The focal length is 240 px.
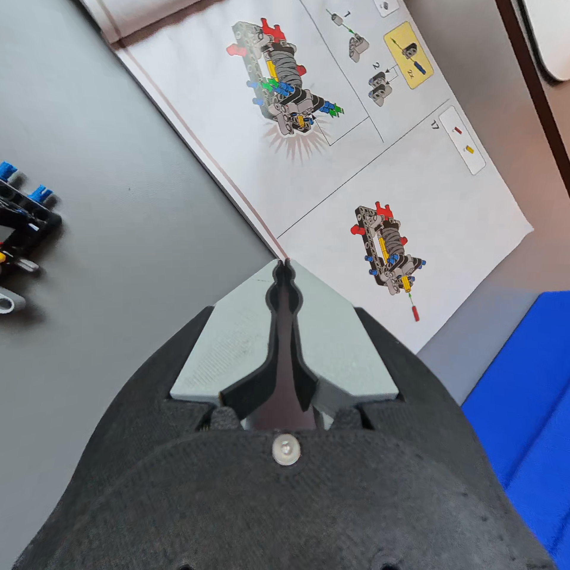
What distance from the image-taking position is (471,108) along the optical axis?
20.0cm

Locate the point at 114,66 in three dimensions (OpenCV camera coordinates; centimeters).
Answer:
(-9.2, -11.8, 12.9)

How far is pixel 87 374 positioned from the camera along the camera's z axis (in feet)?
0.42

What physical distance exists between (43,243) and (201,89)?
4.69 inches

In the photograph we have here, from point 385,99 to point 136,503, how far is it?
0.24 metres

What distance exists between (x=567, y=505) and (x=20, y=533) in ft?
0.91

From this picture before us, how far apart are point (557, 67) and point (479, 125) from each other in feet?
0.38

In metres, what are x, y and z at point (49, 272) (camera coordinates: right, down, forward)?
(-0.121, -0.006, 0.123)

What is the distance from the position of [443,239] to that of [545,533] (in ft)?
0.57

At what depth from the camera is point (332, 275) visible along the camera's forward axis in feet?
0.54

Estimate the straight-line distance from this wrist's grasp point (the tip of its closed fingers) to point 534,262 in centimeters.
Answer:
24.6

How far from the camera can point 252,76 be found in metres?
0.14

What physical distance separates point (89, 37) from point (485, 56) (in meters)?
0.29

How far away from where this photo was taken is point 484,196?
0.647ft

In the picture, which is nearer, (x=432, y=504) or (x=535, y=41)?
(x=432, y=504)

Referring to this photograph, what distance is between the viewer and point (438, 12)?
188mm

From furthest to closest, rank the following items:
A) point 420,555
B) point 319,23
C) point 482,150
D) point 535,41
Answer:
point 535,41
point 482,150
point 319,23
point 420,555

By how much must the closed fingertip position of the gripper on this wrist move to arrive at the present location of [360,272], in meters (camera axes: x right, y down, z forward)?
(0.054, 0.006, 0.016)

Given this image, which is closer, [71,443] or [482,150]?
[71,443]

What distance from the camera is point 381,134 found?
171 mm

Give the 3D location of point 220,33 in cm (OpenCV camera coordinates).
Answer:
(-3.7, -14.7, 13.9)

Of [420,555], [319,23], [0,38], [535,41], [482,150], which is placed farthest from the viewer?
[535,41]

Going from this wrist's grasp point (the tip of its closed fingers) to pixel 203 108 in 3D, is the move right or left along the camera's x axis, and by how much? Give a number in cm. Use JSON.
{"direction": "left", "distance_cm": 4.6}

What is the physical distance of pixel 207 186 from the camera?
0.14 metres

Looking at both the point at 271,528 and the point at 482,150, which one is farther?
the point at 482,150

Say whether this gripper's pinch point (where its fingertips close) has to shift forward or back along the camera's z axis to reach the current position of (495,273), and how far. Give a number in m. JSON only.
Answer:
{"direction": "forward", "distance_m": 0.058}

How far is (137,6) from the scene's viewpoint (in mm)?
121
